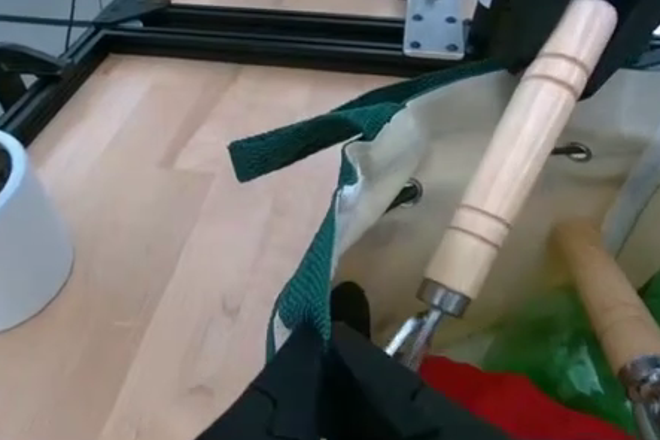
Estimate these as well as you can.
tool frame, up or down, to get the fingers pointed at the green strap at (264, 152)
up
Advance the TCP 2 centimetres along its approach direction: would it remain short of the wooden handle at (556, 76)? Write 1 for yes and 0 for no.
1
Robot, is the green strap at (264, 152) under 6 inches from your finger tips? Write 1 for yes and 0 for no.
1
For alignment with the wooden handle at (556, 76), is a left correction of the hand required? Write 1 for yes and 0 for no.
0
